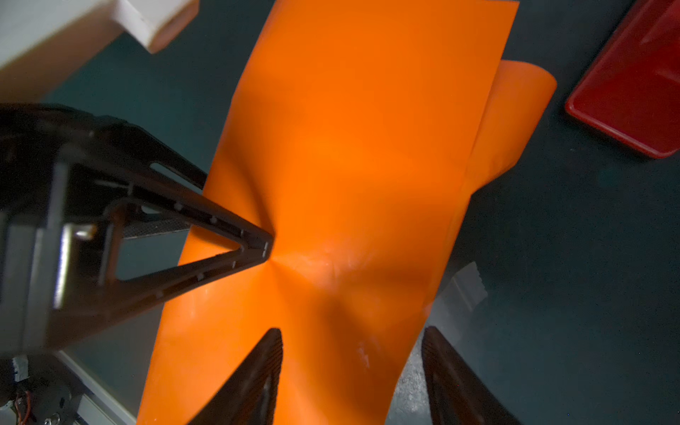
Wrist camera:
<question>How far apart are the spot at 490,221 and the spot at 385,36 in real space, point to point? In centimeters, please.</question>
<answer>around 13.1 cm</answer>
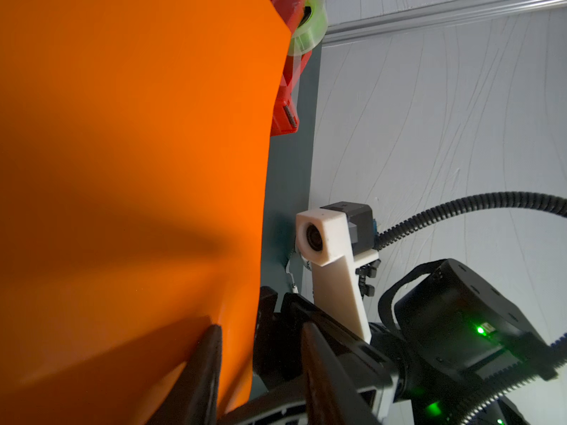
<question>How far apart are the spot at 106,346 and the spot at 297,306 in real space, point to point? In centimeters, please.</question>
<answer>around 14.0 cm</answer>
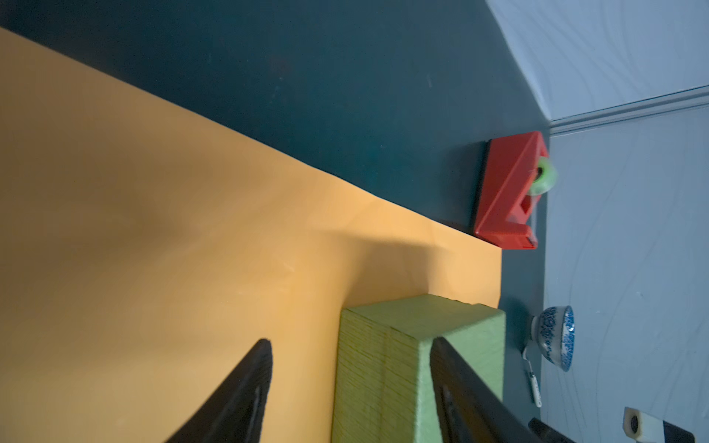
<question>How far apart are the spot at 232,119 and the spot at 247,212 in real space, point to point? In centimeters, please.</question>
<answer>around 5.1 cm</answer>
